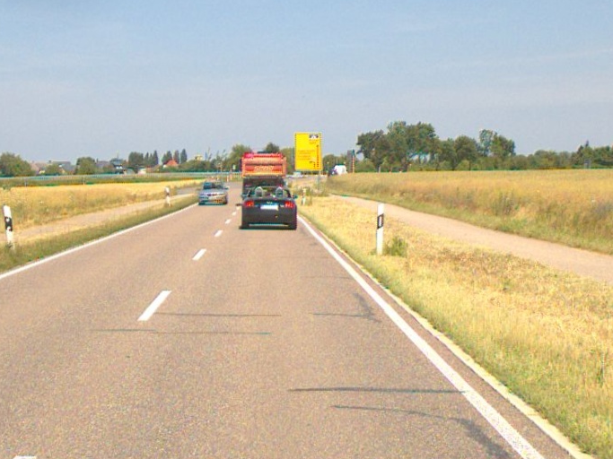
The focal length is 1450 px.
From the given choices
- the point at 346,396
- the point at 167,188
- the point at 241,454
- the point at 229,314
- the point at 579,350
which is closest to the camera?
the point at 241,454

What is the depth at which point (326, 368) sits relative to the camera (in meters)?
12.0

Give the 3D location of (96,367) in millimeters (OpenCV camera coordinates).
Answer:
(-1703, 1066, 11794)

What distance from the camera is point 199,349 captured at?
13065mm

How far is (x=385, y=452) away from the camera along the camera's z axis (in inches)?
324

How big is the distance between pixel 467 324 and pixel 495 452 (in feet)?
21.0

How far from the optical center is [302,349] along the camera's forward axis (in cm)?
1324

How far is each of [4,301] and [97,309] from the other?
177 centimetres

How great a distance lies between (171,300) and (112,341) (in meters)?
4.62

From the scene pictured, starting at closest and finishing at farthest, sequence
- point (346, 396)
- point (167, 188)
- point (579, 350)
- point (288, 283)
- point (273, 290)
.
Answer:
1. point (346, 396)
2. point (579, 350)
3. point (273, 290)
4. point (288, 283)
5. point (167, 188)

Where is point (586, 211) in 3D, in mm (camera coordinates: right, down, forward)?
(8434, -540, 43750)

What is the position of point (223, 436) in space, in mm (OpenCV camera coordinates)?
(-494, 1172, 8655)

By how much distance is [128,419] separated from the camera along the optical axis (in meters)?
9.26

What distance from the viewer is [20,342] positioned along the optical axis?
13579mm

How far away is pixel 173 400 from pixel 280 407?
2.66ft

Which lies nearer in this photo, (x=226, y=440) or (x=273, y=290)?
(x=226, y=440)

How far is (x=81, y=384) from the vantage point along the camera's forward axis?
10.8 meters

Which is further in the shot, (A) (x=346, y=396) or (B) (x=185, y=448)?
(A) (x=346, y=396)

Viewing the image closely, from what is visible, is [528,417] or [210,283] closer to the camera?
[528,417]

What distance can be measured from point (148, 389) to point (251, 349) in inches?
103

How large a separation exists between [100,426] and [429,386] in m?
2.91

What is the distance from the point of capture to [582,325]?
50.1ft

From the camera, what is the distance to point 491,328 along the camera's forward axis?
14.3 metres
